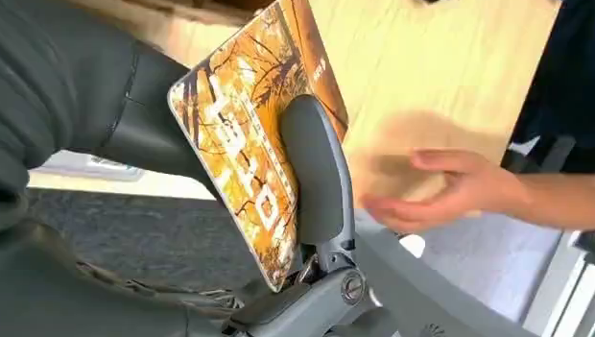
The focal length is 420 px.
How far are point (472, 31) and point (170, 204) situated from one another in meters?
0.91

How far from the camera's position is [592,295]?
3065 millimetres

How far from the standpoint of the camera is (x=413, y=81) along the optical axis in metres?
0.42

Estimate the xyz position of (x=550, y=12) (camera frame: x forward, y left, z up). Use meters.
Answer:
(0.520, -0.324, 0.201)

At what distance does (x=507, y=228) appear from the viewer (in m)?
2.22

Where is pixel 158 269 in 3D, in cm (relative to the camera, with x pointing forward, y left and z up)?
(118.0, 39.0, -28.5)

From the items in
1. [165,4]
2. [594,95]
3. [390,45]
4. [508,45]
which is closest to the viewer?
[165,4]

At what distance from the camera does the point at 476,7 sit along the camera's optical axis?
0.44 m

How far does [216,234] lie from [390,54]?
97.2 cm

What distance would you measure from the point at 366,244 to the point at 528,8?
1.06 meters

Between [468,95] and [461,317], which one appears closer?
[468,95]

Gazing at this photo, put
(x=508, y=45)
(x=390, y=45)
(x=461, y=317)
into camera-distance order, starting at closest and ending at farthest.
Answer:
1. (x=390, y=45)
2. (x=508, y=45)
3. (x=461, y=317)

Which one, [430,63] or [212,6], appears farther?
[430,63]

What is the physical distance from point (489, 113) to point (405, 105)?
0.533 feet

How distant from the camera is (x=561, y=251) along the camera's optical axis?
108.08 inches

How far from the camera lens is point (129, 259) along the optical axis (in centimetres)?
112.4

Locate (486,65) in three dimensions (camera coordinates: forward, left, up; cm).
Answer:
(47.9, -22.1, 12.0)

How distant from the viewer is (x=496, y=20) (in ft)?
1.52

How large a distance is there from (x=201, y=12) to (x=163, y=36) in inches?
4.87

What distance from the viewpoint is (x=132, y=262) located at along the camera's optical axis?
1131 mm

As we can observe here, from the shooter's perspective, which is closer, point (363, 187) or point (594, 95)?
point (363, 187)

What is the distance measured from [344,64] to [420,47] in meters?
0.10

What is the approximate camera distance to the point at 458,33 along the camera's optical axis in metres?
0.43
